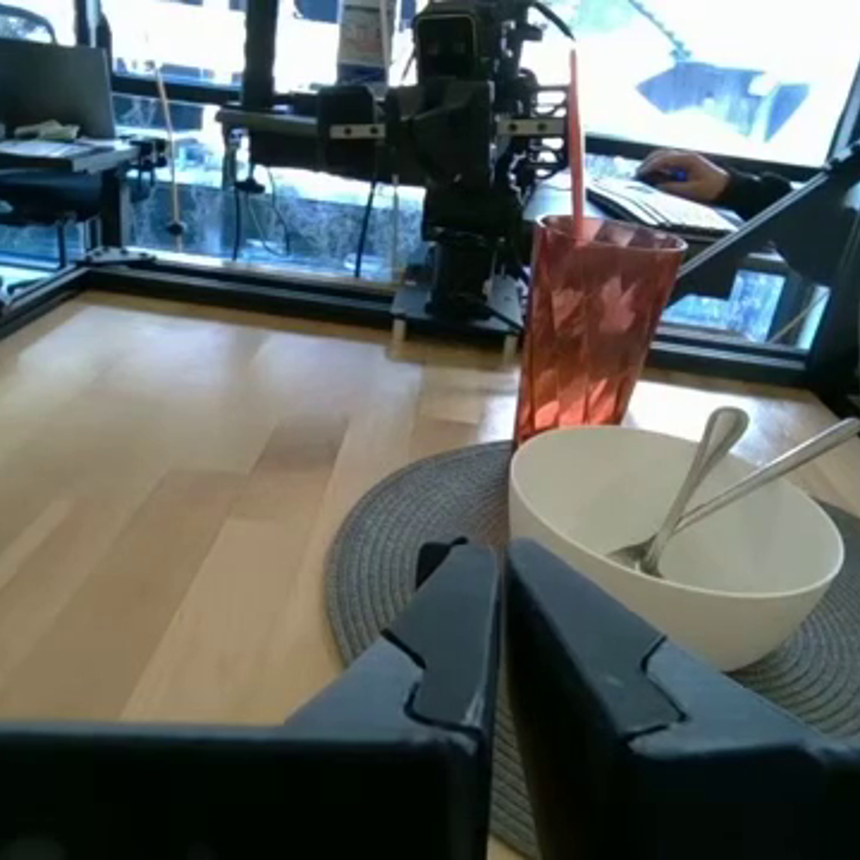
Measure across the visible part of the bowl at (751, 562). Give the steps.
True size ≈ 15.7 cm
Edges: (538, 436), (808, 611)
Apparent size = sqrt((808 - 538)^2 + (611 - 436)^2) = 322 px
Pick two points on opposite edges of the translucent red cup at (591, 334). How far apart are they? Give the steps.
True size ≈ 7.7 cm
Edges: (527, 327), (651, 341)
Apparent size = sqrt((651 - 527)^2 + (341 - 327)^2) = 125 px
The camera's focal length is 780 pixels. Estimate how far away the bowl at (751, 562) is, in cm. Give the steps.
Distance from the camera = focal length * true size / apparent size = 780 * 15.7 / 322 = 38.0 cm
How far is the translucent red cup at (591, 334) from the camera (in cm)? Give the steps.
Distance from the camera = focal length * true size / apparent size = 780 * 7.7 / 125 = 48.0 cm
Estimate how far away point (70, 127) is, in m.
1.937
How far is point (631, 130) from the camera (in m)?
2.927
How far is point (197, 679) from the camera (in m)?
0.313
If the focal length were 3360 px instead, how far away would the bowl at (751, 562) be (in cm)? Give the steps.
Distance from the camera = focal length * true size / apparent size = 3360 * 15.7 / 322 = 163.8 cm
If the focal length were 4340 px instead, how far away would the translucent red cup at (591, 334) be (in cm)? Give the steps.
Distance from the camera = focal length * true size / apparent size = 4340 * 7.7 / 125 = 267.3 cm
